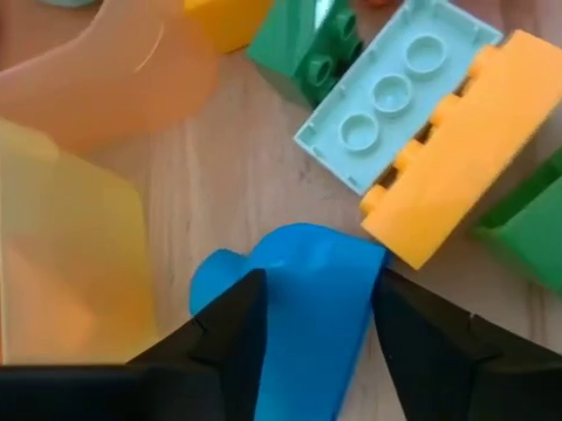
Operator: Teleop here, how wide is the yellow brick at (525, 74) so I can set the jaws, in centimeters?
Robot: About 2 centimeters.
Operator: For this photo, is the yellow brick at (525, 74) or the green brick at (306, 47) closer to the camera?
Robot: The yellow brick.
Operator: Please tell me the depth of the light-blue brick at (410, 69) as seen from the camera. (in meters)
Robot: About 0.11 meters.
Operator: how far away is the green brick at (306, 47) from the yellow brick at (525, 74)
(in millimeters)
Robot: About 60 millimeters.
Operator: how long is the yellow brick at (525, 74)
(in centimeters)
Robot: About 6 centimeters.
